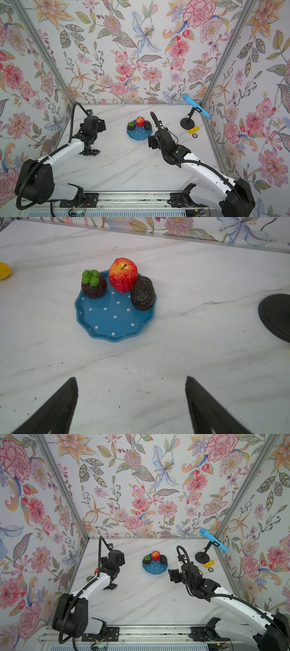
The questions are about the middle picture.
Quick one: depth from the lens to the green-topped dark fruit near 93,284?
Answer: 30.9cm.
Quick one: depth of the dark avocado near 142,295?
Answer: 28.6cm.
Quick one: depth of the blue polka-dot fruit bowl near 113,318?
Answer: 32.4cm.
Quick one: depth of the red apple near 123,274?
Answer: 30.3cm.
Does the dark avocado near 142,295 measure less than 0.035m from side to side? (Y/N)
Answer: N.
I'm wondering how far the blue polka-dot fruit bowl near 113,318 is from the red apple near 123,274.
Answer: 9.6cm.
